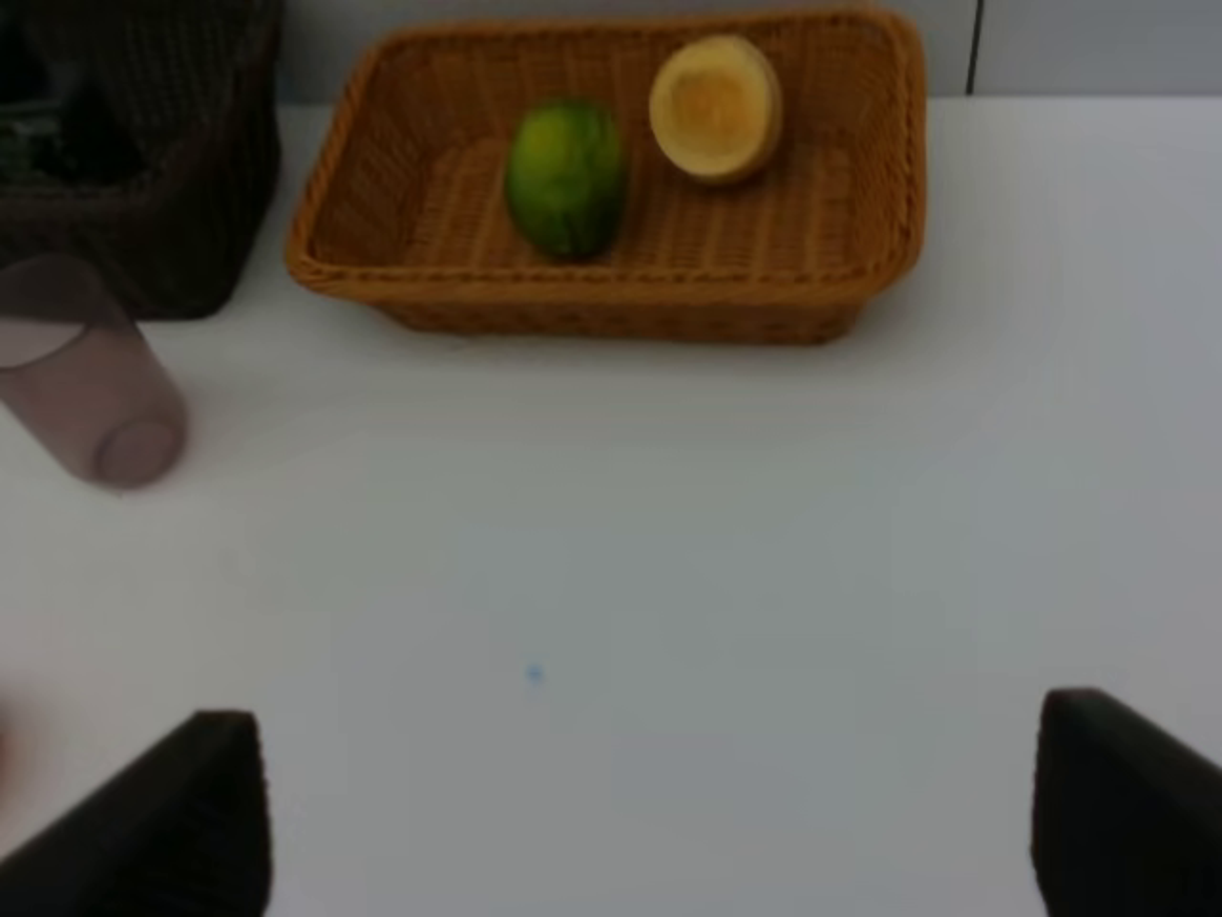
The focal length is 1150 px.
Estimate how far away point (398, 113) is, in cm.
61.7
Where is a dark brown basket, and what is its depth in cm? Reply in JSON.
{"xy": [184, 67], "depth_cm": 65.6}
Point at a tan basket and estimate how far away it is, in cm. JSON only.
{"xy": [422, 90], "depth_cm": 62.7}
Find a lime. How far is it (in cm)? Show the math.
Pixel: (566, 172)
Edges: (505, 178), (627, 178)
Size in the image = 627 - 505 = 122 px
True size ≈ 6.0 cm
Depth = focal length × true size / size in the image = 1150 × 6.0 / 122 = 56.6 cm
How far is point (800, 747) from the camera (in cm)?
43.3
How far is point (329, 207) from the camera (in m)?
0.551
